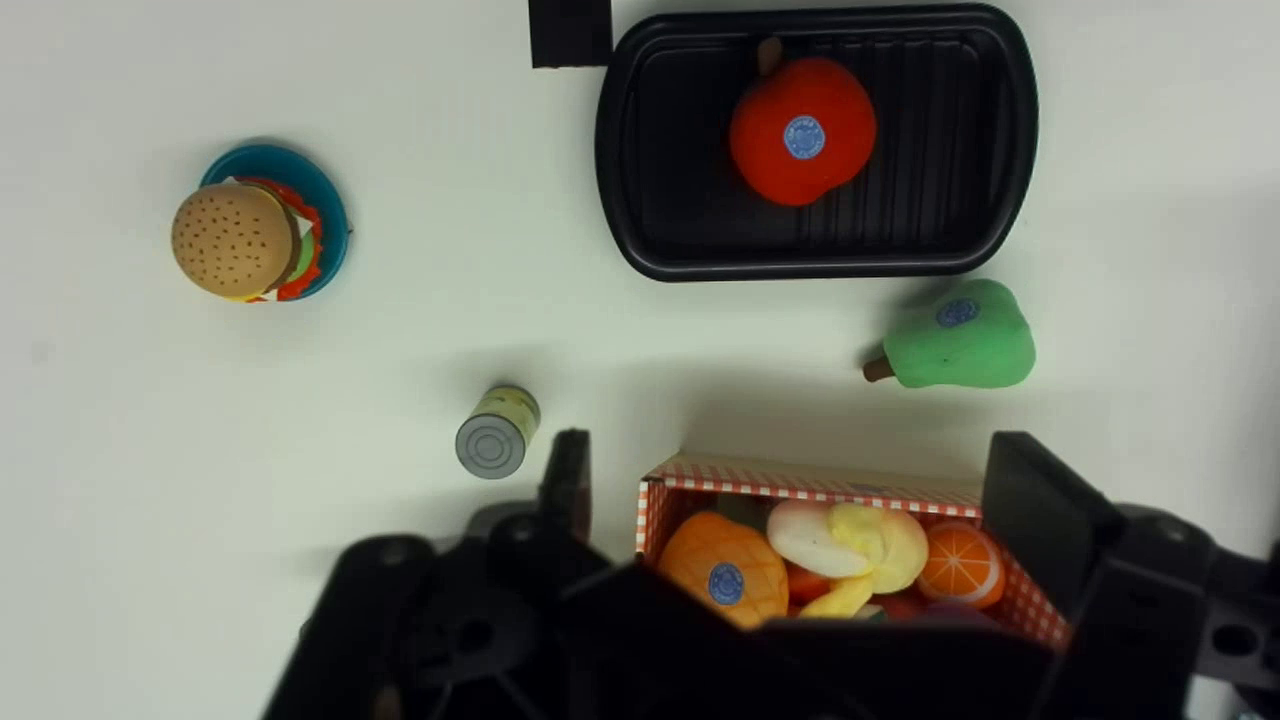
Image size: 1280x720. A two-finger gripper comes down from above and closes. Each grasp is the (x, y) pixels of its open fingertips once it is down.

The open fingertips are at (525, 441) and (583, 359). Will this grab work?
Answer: No

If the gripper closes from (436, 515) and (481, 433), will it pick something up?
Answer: No

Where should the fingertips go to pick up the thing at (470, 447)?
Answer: [[456, 406], [543, 453]]

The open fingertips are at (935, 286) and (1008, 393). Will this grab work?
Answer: Yes

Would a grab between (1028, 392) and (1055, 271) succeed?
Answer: No

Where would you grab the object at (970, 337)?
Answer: [[938, 400], [987, 264]]

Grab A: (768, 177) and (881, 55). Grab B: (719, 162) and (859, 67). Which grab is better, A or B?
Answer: B

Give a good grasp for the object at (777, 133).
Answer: [[787, 49], [810, 214]]

